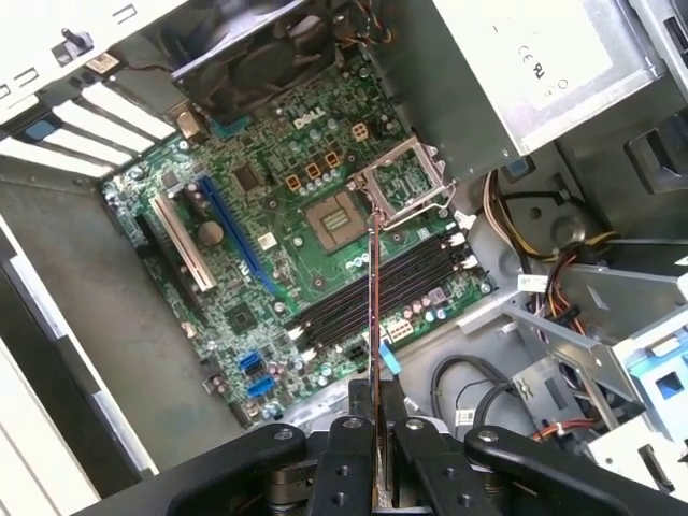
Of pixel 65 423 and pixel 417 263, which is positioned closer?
pixel 65 423

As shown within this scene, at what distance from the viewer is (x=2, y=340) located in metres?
0.20

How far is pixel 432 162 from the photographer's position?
0.33m

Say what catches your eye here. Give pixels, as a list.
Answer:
- ram [373,312]

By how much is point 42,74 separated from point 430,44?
195mm

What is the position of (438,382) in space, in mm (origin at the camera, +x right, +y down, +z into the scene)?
(81, 103, 366)

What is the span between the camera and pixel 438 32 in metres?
0.22

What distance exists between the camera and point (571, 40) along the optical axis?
206 mm

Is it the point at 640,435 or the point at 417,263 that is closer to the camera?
the point at 640,435

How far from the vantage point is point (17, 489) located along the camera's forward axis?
38.4 centimetres

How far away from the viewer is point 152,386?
0.29 metres

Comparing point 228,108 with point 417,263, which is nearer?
point 228,108

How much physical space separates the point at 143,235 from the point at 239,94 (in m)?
0.16

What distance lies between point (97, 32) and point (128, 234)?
19.7 centimetres

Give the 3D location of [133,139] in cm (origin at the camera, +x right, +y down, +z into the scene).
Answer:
(-16.0, -9.3, 31.9)

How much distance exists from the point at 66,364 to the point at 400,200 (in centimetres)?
25.5

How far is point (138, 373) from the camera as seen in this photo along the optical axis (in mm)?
279

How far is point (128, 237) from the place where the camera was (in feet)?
1.18
